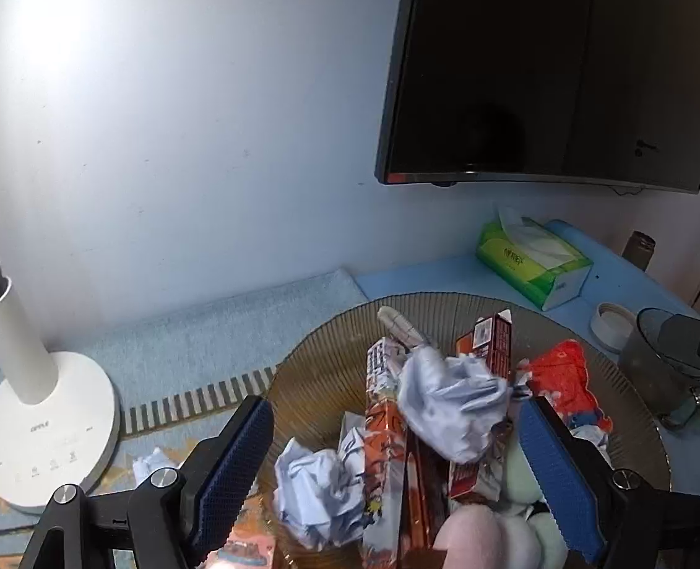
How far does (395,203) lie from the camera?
417 mm

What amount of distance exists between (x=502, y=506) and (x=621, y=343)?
0.991ft

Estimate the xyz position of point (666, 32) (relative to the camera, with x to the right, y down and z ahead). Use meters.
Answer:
(0.404, -0.350, 0.287)

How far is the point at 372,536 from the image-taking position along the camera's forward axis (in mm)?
147

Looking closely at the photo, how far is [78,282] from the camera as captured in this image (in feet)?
0.959

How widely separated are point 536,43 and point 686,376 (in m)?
0.320

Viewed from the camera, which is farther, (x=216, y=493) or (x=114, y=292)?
(x=114, y=292)

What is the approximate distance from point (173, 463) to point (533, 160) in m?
0.400

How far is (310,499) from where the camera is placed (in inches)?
6.13

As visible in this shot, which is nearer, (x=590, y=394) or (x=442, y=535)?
(x=442, y=535)

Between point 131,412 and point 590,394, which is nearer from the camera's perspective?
point 590,394

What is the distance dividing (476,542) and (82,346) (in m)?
0.377

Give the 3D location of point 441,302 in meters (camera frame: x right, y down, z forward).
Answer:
(0.074, 0.014, 0.303)

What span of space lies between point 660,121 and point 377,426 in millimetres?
580

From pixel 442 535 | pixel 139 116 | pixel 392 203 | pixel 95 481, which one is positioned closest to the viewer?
pixel 442 535

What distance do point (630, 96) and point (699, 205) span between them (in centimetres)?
130.5

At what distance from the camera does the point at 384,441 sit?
0.616 feet

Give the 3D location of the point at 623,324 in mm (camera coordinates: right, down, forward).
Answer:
(342, 47, 388)

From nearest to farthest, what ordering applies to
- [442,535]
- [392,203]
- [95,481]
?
[442,535]
[95,481]
[392,203]

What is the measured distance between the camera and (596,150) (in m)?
0.356

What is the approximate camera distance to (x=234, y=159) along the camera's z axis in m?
0.311

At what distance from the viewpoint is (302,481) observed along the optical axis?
163 millimetres

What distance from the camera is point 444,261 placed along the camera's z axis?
504 millimetres
